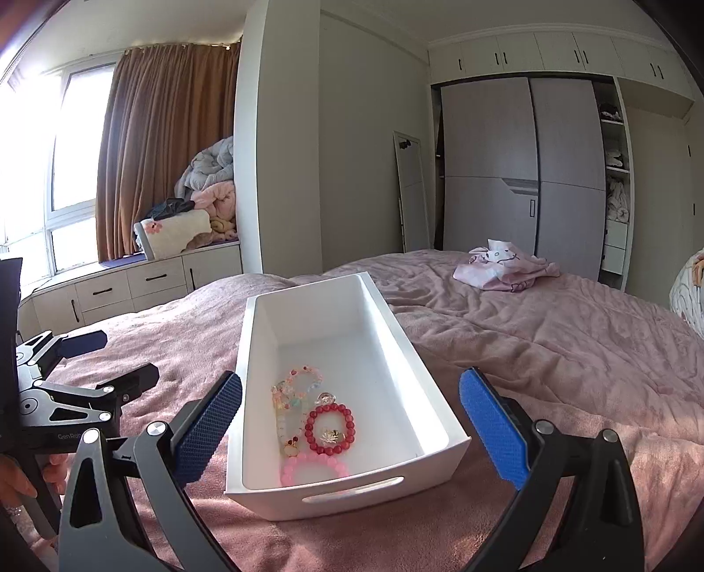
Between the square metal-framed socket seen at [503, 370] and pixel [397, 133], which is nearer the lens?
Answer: Not in this picture.
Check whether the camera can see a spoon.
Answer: No.
Is a white rectangular bin in the frame?
Answer: Yes.
What distance separates pixel [550, 372] from the pink folded garment seen at [506, 264] (centimeters)?
Answer: 47
Check if the grey wardrobe seen at [519, 176] is closer to camera than pixel [248, 356].
Answer: No.
